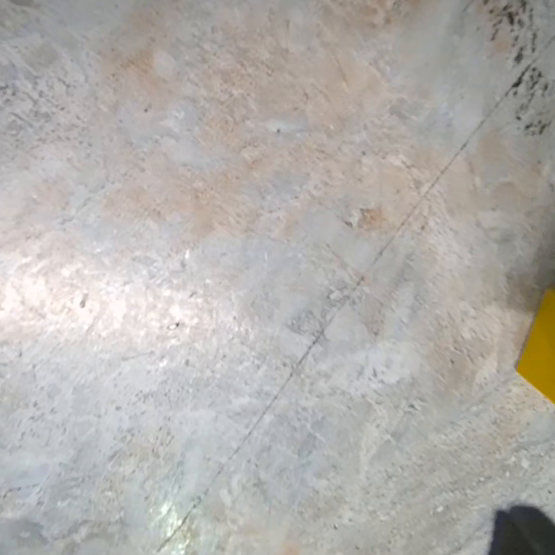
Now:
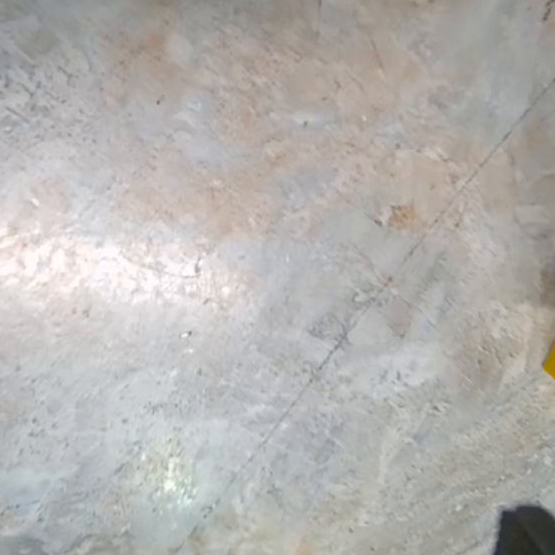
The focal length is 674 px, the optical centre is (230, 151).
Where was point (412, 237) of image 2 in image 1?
[381, 238]
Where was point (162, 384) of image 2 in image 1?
[152, 373]
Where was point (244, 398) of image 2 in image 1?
[229, 390]
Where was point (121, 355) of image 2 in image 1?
[114, 344]
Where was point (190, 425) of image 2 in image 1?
[179, 415]
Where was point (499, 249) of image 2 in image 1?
[464, 252]
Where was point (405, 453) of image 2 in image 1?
[384, 450]
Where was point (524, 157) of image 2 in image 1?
[482, 165]
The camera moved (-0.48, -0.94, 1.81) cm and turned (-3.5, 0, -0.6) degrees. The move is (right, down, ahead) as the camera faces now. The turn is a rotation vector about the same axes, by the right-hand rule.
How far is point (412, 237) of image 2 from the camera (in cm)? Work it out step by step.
Same point in image 1: (381, 238)
Lens distortion: small
Corrected for the turn = (381, 238) rotated by (3.5, 0, 0.6) degrees = (379, 198)
Parallax in y = 198 - 237 = -39 px
Pixels from centre = 198 - 151 = 47 px
Depth = (focal length * move down - pixels from centre * move ahead) / parallax = (674 * (-0.94) - 47 * 1.81) / (-39) = (-633.56 - 85.07) / (-39) = -718.63 / (-39) = 18.4 cm
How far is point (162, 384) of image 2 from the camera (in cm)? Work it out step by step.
Same point in image 1: (152, 373)
Lens distortion: small, but non-square pixels can throw off triangulation
Estimated depth: about 16.7 cm
